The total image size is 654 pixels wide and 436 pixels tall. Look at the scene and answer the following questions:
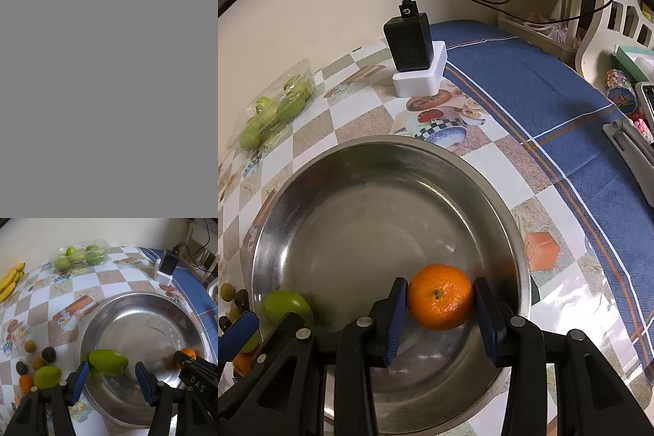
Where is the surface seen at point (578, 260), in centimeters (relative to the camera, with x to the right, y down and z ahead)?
(11.1, 3.1, 13.0)

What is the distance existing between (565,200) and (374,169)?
0.16 m

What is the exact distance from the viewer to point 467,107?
0.19 metres

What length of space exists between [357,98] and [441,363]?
1.004ft

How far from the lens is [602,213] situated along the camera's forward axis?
139 mm

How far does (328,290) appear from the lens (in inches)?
5.91

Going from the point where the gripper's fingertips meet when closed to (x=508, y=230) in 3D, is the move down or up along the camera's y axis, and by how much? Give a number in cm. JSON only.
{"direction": "up", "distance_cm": 3.7}

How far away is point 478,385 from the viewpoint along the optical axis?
0.301ft

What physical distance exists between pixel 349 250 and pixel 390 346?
0.359ft

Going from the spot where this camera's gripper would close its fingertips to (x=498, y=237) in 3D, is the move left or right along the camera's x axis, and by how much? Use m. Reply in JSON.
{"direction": "right", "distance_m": 0.036}

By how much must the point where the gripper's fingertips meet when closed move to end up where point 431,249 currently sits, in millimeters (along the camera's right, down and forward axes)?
(-6, -21, 24)

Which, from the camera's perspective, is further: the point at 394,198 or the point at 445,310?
the point at 394,198

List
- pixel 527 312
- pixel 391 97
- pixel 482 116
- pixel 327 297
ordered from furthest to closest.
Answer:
pixel 391 97 → pixel 482 116 → pixel 327 297 → pixel 527 312

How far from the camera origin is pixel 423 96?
8.34 inches

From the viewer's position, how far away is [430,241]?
0.15m

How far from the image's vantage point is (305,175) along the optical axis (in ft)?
0.52

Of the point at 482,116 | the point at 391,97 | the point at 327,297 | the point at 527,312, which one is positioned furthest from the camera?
the point at 391,97

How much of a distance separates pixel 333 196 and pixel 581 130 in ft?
0.87

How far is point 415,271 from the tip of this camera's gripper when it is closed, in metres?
0.03

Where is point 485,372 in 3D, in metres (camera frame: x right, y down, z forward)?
(0.031, 0.095, 0.098)

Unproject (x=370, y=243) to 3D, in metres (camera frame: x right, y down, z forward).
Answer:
(-0.053, 0.020, 0.159)

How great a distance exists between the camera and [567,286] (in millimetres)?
126

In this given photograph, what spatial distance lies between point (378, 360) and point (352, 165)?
0.499 ft

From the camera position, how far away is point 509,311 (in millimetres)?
84

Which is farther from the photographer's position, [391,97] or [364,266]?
[391,97]

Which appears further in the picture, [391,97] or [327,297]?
[391,97]

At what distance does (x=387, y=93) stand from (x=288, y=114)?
17.0 centimetres
